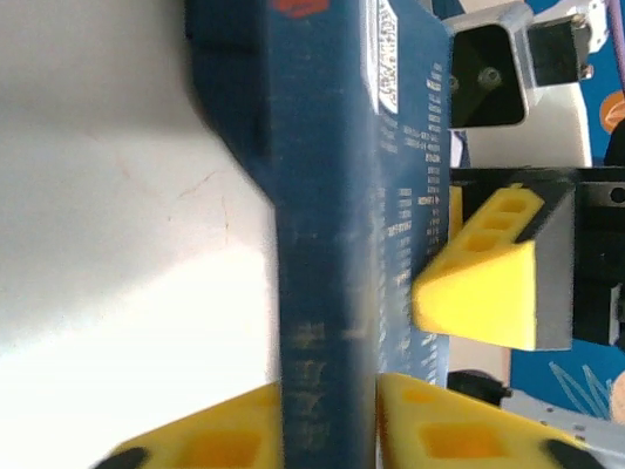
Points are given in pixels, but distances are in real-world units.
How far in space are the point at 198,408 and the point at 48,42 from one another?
211 mm

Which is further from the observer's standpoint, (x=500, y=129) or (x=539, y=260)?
(x=500, y=129)

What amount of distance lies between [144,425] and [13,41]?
0.190m

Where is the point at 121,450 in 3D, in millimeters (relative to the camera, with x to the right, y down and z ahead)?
(-26, 30, 65)

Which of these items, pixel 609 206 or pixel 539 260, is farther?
pixel 609 206

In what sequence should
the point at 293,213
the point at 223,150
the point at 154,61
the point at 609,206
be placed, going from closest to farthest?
1. the point at 293,213
2. the point at 609,206
3. the point at 154,61
4. the point at 223,150

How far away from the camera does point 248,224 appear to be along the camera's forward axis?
1.038 feet

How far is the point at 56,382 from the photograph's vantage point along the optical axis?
0.675 feet

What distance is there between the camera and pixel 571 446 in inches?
2.40

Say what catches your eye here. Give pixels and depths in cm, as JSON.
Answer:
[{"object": "book", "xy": [331, 178], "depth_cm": 6.1}]

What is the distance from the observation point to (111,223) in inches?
8.83

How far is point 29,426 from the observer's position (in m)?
0.197

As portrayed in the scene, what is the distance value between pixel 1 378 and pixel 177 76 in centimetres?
16.4

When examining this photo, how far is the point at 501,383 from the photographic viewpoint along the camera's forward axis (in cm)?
44.4

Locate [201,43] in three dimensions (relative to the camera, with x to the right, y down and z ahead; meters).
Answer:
(-0.058, -0.099, 0.240)

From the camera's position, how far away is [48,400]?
203 millimetres

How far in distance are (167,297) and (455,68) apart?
0.187 meters

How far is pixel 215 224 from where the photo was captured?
28.7 centimetres
